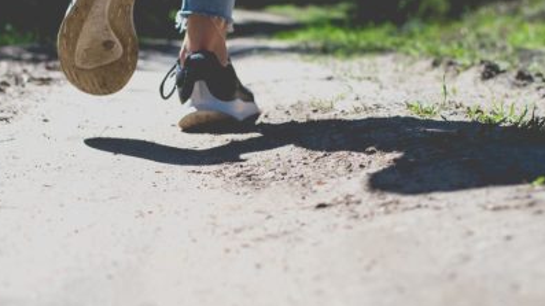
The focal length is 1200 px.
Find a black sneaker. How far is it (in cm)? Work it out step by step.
Position in the image: (210, 93)
Edges: (168, 72), (257, 117)
Size in the image = √((257 − 168)² + (117 − 72)²) = 100 px
True size ≈ 13.0 cm
Distance from the camera = focal length × true size ÷ size in the image = 1200 × 13.0 ÷ 100 = 156.0 cm
